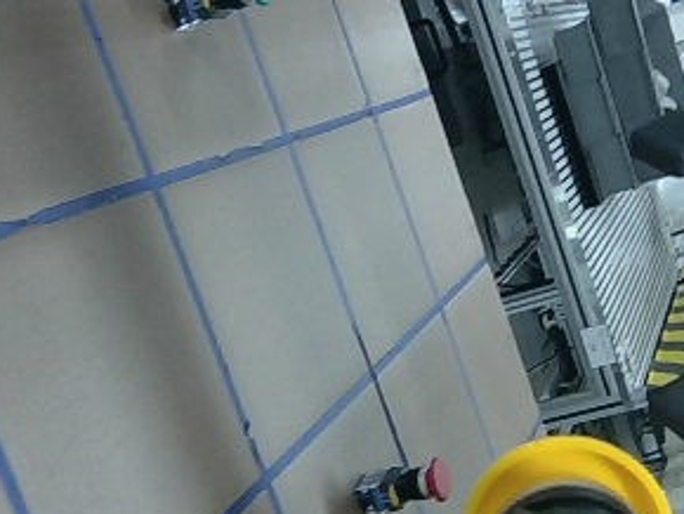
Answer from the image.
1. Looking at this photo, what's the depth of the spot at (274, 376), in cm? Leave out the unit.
91.3
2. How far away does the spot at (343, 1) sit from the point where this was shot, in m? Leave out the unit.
1.292
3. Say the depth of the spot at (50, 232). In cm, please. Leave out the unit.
72.1
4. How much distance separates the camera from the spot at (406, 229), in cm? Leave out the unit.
127.1
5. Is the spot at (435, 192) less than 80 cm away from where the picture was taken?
no
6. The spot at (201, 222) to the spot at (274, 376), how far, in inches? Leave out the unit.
5.5
